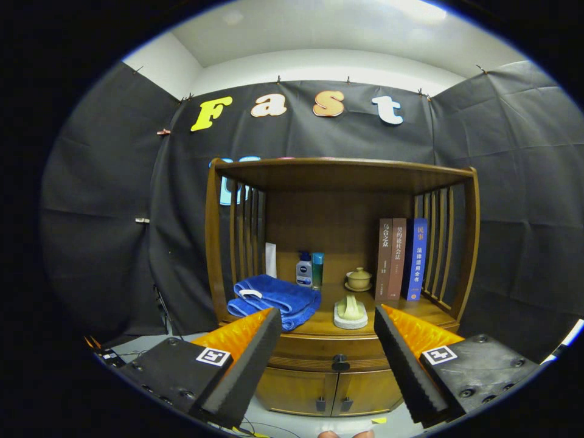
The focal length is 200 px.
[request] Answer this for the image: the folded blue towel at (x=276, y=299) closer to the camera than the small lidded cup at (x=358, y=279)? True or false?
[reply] True
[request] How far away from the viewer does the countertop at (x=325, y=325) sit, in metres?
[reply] About 0.371 m
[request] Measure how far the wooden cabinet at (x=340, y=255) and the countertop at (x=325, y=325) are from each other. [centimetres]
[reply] About 33.0 cm
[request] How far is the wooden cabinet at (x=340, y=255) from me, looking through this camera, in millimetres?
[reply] About 661 mm
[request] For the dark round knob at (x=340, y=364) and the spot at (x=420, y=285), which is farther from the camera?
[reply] The spot at (x=420, y=285)
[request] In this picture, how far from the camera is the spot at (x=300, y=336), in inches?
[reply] About 13.3 in
